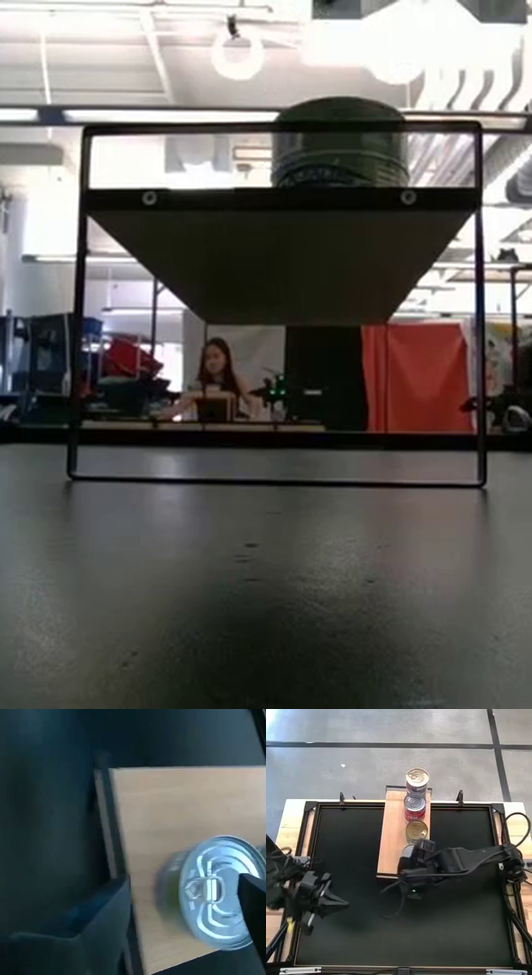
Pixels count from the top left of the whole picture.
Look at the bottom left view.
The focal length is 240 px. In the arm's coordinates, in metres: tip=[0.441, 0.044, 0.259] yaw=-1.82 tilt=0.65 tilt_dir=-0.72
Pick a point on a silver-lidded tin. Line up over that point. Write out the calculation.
Silver-lidded tin: at (216, 896)
Where the gripper would land: (115, 889)
Error right in the image ≈ 0.068 m
Error up in the image ≈ -0.007 m
Image right, in the arm's axes = (cos(yaw), sin(yaw)) = (cos(-1.82), sin(-1.82)) = (-0.247, -0.969)
Image up, in the arm's axes = (-sin(yaw), cos(yaw)) = (0.969, -0.247)
Move = error right × image right + error up × image up = 0.068 × (-0.247, -0.969) + (-0.007) × (0.969, -0.247) = (-0.024, -0.064) m
Goal = tip + move = (0.441, 0.044) + (-0.024, -0.064) = (0.417, -0.020) m
Distance to move = √((-0.024)² + (-0.064)²) = 0.068 m
Lined up before moving (within 0.02 m)? 0.068 ≥ 0.02, so no
